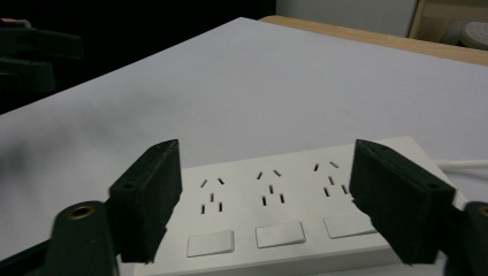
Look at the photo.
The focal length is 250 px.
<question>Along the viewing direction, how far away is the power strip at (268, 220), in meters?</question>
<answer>0.164 m.</answer>
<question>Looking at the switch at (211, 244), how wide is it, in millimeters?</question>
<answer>12 mm.</answer>
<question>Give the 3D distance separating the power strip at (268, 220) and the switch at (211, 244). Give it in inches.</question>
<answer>1.6 in.</answer>
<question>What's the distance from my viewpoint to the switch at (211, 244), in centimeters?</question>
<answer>15.6 cm.</answer>
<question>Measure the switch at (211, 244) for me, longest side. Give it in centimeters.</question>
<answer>2.8 cm.</answer>
